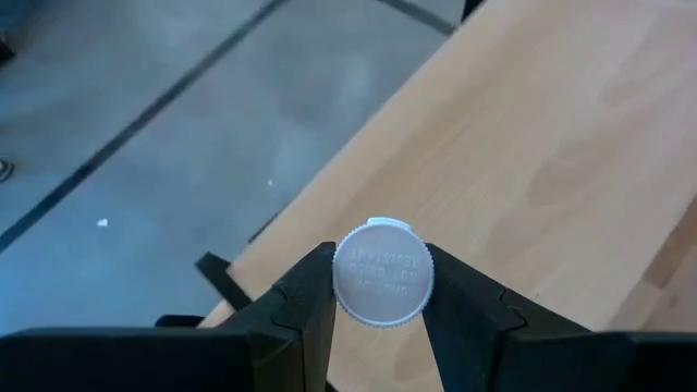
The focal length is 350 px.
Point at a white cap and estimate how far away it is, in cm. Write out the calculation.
Location: (383, 261)
Edges: (383, 218), (383, 327)
Size in pixels = 327 - 218 = 109 px
True size ≈ 2.8 cm
Depth = focal length · true size / size in pixels = 350 · 2.8 / 109 = 9.0 cm
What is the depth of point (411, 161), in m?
0.246
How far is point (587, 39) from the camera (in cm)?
26.3
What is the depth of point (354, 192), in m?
0.244
